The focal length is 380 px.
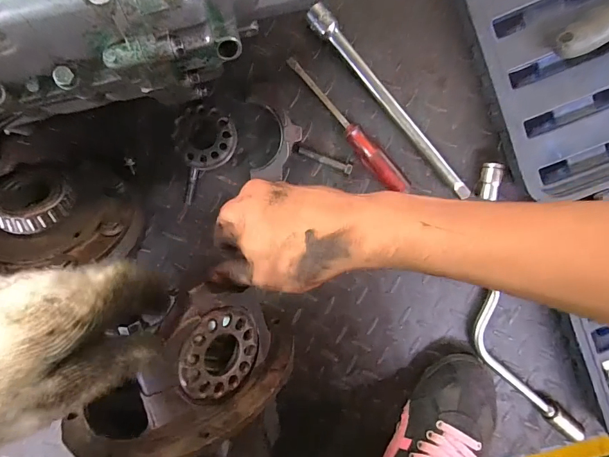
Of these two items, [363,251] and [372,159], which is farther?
[372,159]

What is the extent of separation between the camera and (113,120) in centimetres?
44.0

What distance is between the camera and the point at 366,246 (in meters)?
0.195

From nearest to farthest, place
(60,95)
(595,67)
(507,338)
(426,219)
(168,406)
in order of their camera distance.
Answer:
(426,219)
(168,406)
(60,95)
(595,67)
(507,338)

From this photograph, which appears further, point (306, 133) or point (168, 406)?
point (306, 133)

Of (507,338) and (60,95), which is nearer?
(60,95)

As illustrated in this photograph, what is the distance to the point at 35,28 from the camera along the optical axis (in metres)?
0.241

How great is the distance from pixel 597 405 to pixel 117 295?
19.27 inches

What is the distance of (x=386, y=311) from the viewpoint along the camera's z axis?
44.0cm

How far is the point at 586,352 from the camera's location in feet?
1.311

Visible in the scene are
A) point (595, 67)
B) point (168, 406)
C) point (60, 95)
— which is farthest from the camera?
point (595, 67)

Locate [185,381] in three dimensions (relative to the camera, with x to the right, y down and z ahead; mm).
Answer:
(-81, 105, 259)

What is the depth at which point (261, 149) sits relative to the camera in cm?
42.0

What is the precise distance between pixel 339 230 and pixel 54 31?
0.744ft

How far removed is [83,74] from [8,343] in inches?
7.78

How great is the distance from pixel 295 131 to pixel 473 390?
0.338m

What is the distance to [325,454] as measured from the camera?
17.77 inches

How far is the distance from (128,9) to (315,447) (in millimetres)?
471

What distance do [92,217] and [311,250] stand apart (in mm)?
234

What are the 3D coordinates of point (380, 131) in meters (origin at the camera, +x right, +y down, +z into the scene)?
(0.082, -0.105, 0.411)

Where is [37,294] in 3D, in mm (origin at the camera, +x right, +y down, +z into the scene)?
(-141, 35, 200)

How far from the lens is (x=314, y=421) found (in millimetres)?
454

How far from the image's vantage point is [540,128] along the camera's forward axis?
1.265 feet
